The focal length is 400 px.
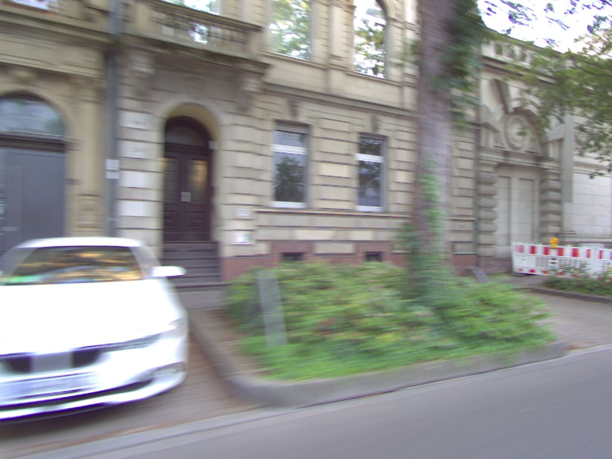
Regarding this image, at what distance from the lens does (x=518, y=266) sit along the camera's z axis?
42.7 feet

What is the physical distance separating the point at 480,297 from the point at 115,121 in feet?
26.0

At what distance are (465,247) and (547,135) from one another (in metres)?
5.68

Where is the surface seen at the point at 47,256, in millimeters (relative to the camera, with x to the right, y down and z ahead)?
(-3115, 318, 5069)

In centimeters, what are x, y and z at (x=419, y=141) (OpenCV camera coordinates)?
(142, -106, 501)

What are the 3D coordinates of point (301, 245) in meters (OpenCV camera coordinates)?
(-0.10, 0.40, 10.51)

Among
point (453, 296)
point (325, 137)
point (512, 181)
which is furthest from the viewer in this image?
point (512, 181)

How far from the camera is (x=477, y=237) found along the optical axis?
13.2 meters

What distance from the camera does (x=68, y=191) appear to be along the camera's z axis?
8.51 meters

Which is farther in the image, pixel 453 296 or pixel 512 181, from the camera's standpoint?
pixel 512 181

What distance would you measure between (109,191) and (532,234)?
46.4 ft

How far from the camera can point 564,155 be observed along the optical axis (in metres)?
14.9

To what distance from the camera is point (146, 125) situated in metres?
8.90

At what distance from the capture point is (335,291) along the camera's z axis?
490cm

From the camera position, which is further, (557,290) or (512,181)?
(512,181)

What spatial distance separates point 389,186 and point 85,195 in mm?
7665

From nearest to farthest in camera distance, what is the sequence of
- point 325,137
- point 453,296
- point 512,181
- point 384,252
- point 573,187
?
point 453,296 → point 325,137 → point 384,252 → point 512,181 → point 573,187

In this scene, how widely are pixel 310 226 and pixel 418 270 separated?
584cm

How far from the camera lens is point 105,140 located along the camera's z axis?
8839mm

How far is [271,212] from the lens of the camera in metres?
10.2

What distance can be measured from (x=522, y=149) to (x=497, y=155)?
5.86 ft

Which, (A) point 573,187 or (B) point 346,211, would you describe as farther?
(A) point 573,187

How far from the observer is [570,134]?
15526 millimetres
